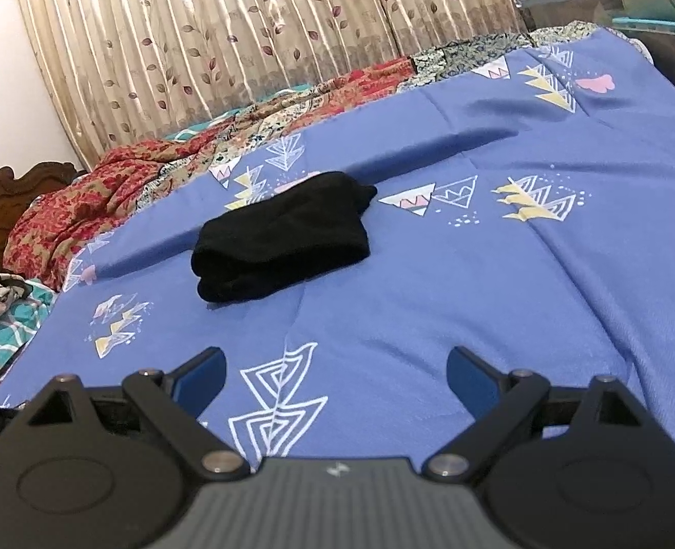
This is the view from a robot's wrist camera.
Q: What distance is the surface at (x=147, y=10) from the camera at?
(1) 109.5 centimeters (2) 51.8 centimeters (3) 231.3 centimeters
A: 1
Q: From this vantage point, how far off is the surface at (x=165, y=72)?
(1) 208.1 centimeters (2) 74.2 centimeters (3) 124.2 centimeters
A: 3
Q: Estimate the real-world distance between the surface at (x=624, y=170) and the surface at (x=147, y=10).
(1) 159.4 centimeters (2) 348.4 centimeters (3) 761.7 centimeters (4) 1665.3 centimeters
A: 1
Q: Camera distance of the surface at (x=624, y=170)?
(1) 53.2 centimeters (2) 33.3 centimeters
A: 2
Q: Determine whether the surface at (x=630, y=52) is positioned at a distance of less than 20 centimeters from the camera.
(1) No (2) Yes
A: 1
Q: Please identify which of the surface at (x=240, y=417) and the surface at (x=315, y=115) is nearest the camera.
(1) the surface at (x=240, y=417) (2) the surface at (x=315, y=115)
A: 1
